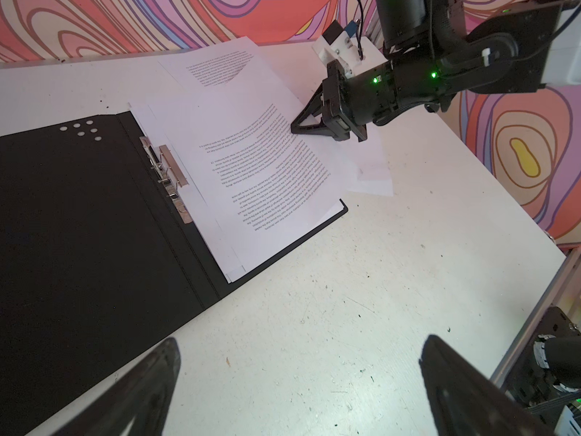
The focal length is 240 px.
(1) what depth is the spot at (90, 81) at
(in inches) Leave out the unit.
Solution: 15.4
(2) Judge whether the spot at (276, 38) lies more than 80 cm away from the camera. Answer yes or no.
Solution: No
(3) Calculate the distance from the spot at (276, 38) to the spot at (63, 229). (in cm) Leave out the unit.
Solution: 56.9
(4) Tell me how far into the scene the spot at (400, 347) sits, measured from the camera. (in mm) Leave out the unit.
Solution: 326
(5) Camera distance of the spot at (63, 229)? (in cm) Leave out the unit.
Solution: 28.9
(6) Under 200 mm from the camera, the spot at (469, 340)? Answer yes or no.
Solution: No
